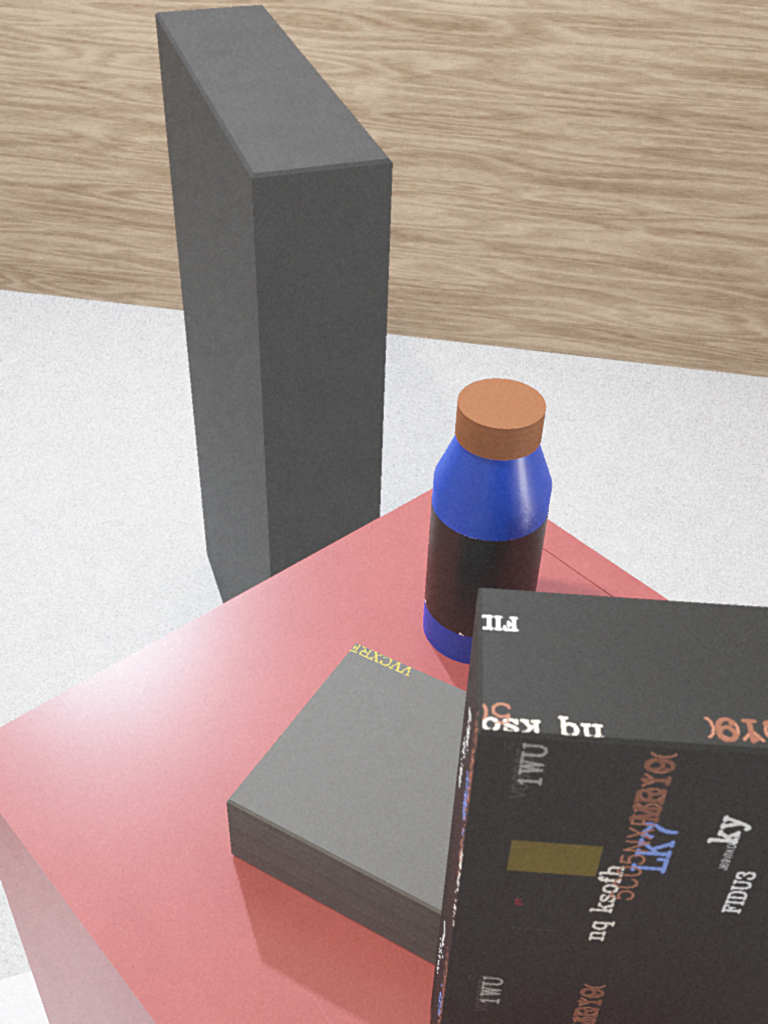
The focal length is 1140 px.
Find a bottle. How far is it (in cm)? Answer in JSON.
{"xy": [485, 508], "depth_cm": 38.8}
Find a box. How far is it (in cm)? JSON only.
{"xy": [361, 798], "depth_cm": 35.3}
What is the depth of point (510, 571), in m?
0.406
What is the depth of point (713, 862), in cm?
21.7
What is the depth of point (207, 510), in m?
2.145
